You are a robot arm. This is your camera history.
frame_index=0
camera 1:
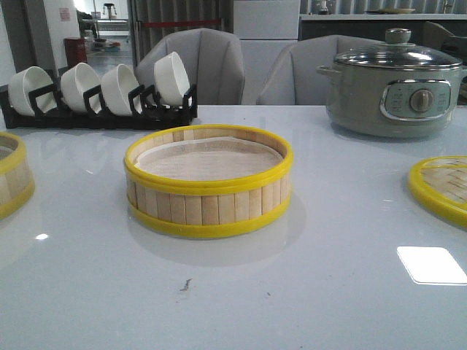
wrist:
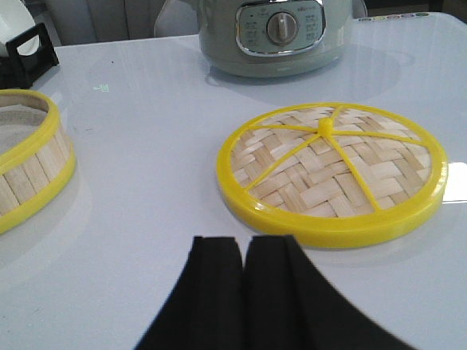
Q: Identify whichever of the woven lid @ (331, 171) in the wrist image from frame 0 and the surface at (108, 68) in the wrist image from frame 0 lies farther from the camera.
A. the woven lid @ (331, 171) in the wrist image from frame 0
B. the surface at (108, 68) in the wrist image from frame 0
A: B. the surface at (108, 68) in the wrist image from frame 0
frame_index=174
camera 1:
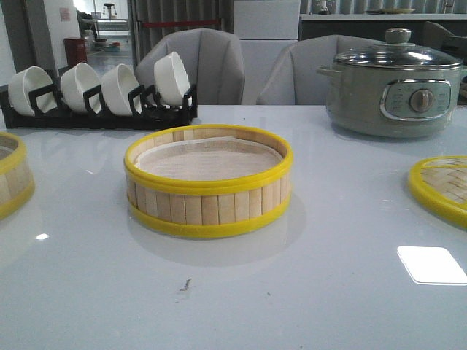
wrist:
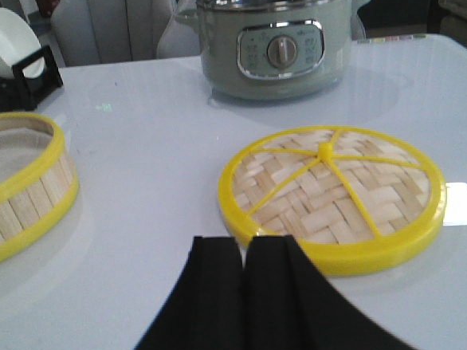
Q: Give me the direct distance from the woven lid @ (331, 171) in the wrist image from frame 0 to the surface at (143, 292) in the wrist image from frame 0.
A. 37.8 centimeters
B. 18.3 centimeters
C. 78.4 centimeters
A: B. 18.3 centimeters
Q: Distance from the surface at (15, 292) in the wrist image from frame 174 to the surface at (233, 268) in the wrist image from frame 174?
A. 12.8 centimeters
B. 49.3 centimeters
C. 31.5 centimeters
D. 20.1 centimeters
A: C. 31.5 centimeters
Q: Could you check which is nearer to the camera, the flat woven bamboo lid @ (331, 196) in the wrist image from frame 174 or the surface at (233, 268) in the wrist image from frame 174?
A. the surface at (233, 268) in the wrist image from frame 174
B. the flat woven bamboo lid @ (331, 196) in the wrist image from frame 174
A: A. the surface at (233, 268) in the wrist image from frame 174
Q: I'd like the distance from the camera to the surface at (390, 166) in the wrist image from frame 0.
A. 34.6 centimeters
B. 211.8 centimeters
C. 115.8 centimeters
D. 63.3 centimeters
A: A. 34.6 centimeters
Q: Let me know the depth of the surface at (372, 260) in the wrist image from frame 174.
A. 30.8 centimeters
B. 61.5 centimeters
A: A. 30.8 centimeters
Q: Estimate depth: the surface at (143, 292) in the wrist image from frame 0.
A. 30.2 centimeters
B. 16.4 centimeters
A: A. 30.2 centimeters
